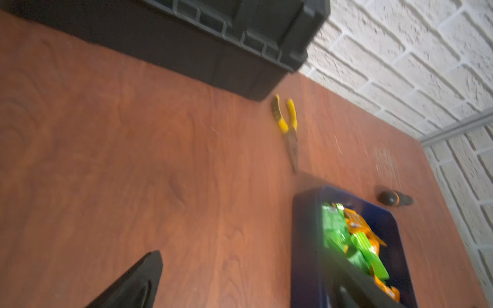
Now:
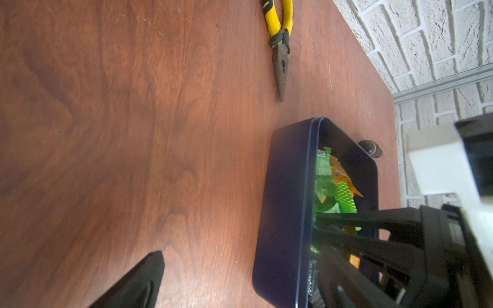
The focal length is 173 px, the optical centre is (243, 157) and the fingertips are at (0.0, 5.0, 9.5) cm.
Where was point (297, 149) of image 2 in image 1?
[310, 209]
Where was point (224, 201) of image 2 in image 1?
[262, 251]
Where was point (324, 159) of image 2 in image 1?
[337, 214]
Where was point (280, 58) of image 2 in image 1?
[291, 147]
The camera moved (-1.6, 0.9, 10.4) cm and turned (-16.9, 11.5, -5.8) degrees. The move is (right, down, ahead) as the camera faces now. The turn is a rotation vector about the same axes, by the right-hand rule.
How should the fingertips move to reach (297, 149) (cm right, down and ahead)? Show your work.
Match in image 1: (310, 209)
Lens distortion: small
With the camera's turn undone = (310, 209) rotated by (16.9, -11.5, 5.8) degrees = (268, 159)
Disparity in x = 268 − 297 = -29 px
Pixels from centre = 268 − 243 = 25 px
Depth = (focal length × move right − pixels from centre × move ahead) ÷ disparity = (173 × (-1.6) − 25 × 10.4) ÷ (-29) = (-276.8 − 260) ÷ (-29) = -536.8 ÷ (-29) = 18.5 cm
Right of the camera = (x − centre x) × depth ÷ focal length = (297 − 243) × 18.5 ÷ 173 = 5.8 cm
Down from the camera = (y − centre y) × depth ÷ focal length = (149 − 157) × 18.5 ÷ 173 = -0.9 cm
From the fingertips = (right, down, depth) − fingertips = (5.8, -0.9, 18.5) − (0.0, 5.0, 9.5) = (5.8, -5.9, 9.0) cm
If I closed now, would that point be between the fingertips? no
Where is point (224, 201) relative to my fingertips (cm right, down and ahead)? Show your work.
Match in image 1: (262, 251)
Lens distortion: small
With the camera's turn undone = (262, 251) rotated by (16.9, -11.5, 5.8) degrees = (221, 192)
Disparity in y = 192 − 201 = -9 px, too small to triangulate
Estimated depth ≈ 16.5 cm
Right of the camera ≈ -1.8 cm
Down from the camera ≈ 4.0 cm
From the fingertips = (right, down, depth) − fingertips = (-1.8, 4.0, 16.5) − (0.0, 5.0, 9.5) = (-1.8, -1.0, 7.0) cm
If I closed now, would that point be between the fingertips? no
